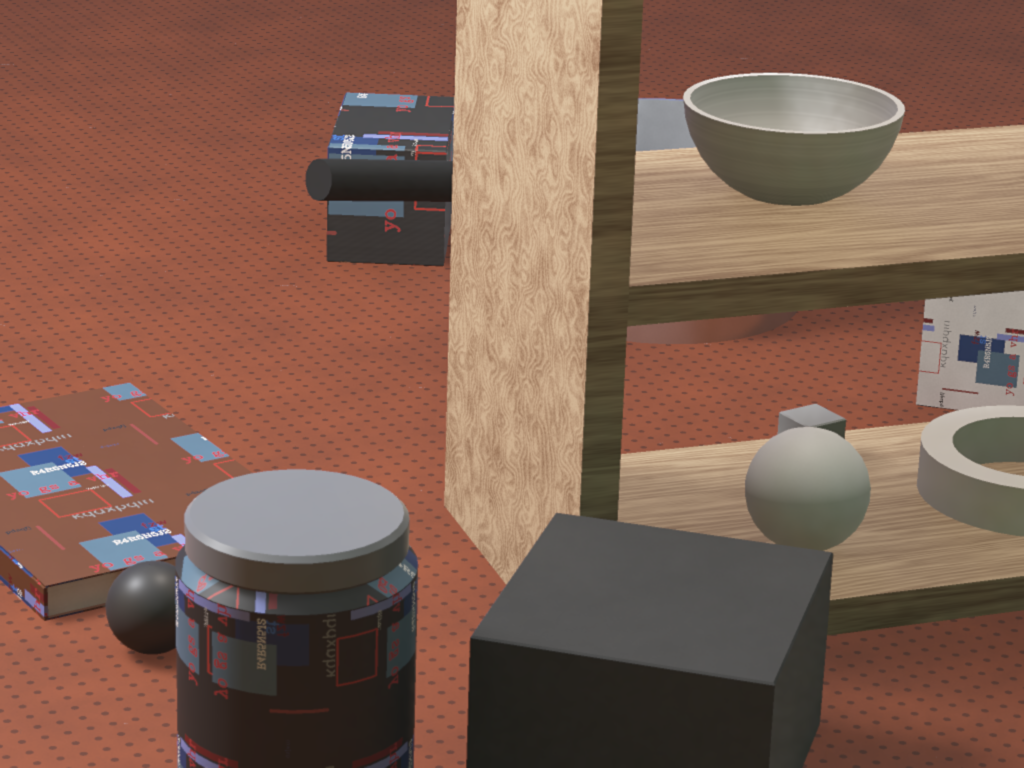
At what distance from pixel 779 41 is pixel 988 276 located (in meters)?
1.042

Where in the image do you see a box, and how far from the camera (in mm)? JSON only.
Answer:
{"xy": [391, 139], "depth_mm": 1705}

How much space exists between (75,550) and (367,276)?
1.465 ft

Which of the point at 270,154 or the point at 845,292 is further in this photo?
the point at 270,154

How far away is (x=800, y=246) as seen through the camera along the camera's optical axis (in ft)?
4.019

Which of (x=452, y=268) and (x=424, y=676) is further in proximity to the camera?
(x=452, y=268)

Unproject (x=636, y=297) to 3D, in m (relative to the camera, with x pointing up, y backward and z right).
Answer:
(0.035, -1.173, 0.051)

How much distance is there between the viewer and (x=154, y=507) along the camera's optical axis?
1329 millimetres

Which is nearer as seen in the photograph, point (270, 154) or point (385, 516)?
point (385, 516)

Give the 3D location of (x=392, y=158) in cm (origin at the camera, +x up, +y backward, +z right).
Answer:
(13.3, -168.9, -7.0)

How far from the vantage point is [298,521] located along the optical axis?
1.021 meters

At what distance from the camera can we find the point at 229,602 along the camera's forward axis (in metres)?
1.001

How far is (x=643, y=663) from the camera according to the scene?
1059 millimetres

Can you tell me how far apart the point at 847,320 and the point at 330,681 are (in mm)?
703

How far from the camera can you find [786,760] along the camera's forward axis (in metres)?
1.102

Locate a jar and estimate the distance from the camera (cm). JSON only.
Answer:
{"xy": [296, 625], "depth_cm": 99.7}

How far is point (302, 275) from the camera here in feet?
5.545

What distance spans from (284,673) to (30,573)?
0.288 metres

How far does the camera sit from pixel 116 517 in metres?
1.317
